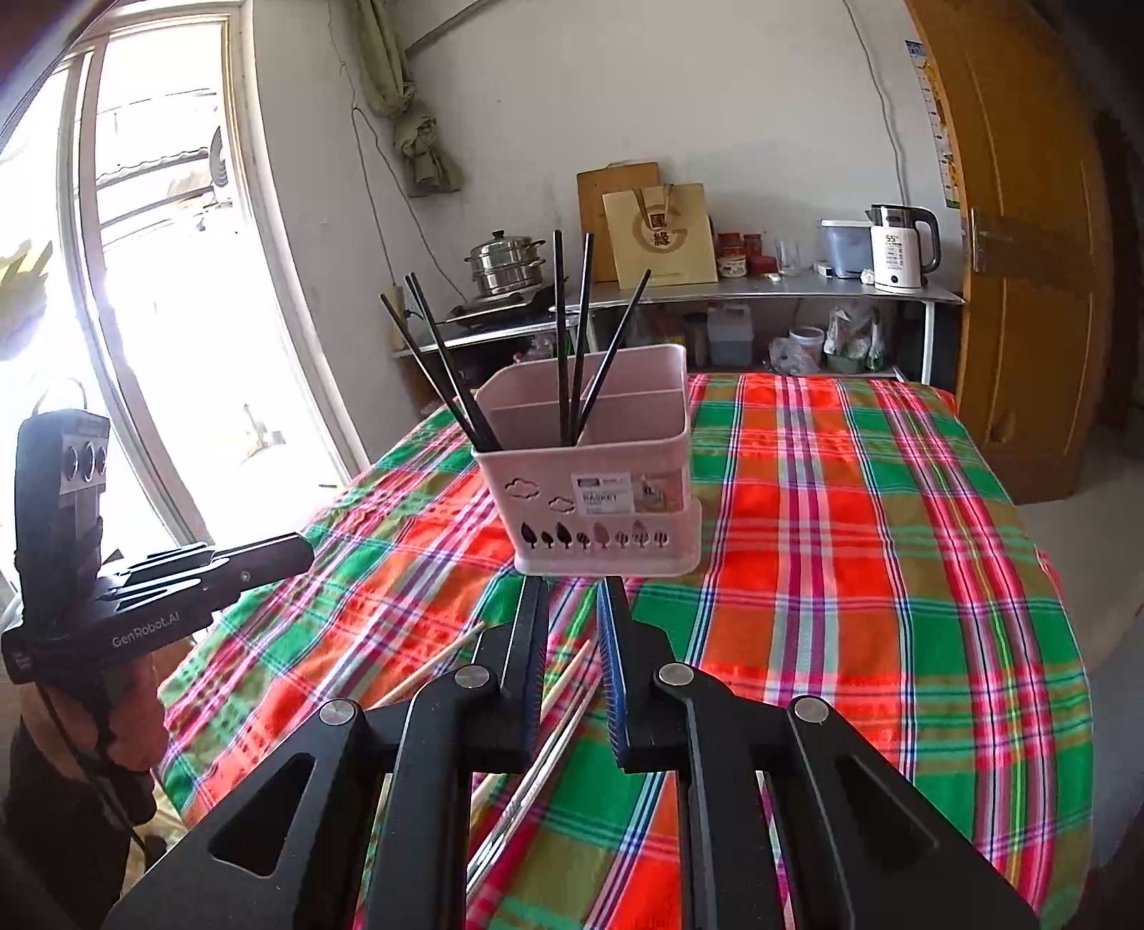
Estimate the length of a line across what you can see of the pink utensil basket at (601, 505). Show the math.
Real size ≈ 13.8 cm
Edge pixels: (485, 478), (690, 458)
Apparent size = √((690 - 485)² + (478 - 458)²) = 206 px
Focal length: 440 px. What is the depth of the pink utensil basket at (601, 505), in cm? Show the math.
Depth = focal length × real size / apparent size = 440 × 13.8 / 206 = 29.5 cm
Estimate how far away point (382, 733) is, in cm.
6.6
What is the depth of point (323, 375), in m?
1.273
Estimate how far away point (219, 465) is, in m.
2.778
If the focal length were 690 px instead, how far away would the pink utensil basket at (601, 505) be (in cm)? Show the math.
Depth = focal length × real size / apparent size = 690 × 13.8 / 206 = 46.2 cm
